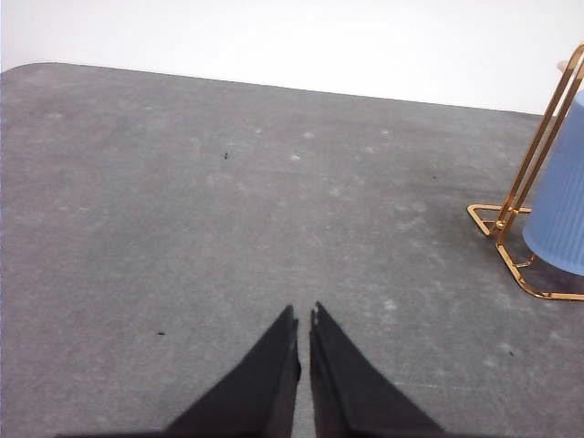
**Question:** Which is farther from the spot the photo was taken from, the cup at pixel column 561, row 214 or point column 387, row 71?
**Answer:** point column 387, row 71

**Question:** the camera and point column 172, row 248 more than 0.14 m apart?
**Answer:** yes

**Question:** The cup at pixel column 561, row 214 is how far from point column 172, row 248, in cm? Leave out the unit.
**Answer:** 27.8

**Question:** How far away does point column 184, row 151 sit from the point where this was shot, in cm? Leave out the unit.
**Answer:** 45.6

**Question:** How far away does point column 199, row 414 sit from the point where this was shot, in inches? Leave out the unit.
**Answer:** 2.9

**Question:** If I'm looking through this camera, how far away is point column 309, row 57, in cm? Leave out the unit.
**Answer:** 67.1

